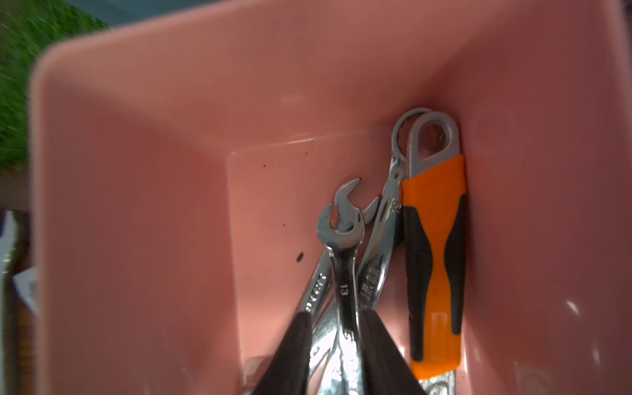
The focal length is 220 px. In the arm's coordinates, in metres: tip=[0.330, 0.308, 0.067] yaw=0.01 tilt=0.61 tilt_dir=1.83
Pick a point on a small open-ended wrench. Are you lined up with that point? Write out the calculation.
Small open-ended wrench: pixel (343, 243)
Spot straight below the gripper: (333, 296)
Error right in the image ~ 0.006 m
Error up in the image ~ 0.030 m
Image right, in the arm's axes = (cos(yaw), sin(yaw)) = (cos(0.01), sin(0.01)) = (1.000, 0.010)
Image up, in the arm's axes = (-sin(yaw), cos(yaw)) = (-0.010, 1.000)
Move = error right * image right + error up * image up = 0.006 * (1.000, 0.010) + 0.030 * (-0.010, 1.000) = (0.006, 0.030) m
New position = tip + move = (0.330, 0.308) + (0.006, 0.030) = (0.336, 0.338) m
Length of the move = sqrt(0.006**2 + 0.030**2) = 0.031 m
Lined up (within 0.02 m)? 0.031 >= 0.02, so no
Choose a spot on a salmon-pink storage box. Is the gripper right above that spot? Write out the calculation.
Salmon-pink storage box: pixel (207, 118)
Spot straight below the gripper: (333, 296)
Error right in the image ~ -0.058 m
Error up in the image ~ 0.088 m
Image right, in the arm's axes = (cos(yaw), sin(yaw)) = (cos(0.01), sin(0.01)) = (1.000, 0.010)
Image up, in the arm's axes = (-sin(yaw), cos(yaw)) = (-0.010, 1.000)
Move = error right * image right + error up * image up = -0.058 * (1.000, 0.010) + 0.088 * (-0.010, 1.000) = (-0.059, 0.087) m
New position = tip + move = (0.330, 0.308) + (-0.059, 0.087) = (0.271, 0.395) m
Length of the move = sqrt((-0.059)**2 + 0.087**2) = 0.105 m
Lined up (within 0.02 m)? 0.105 >= 0.02, so no
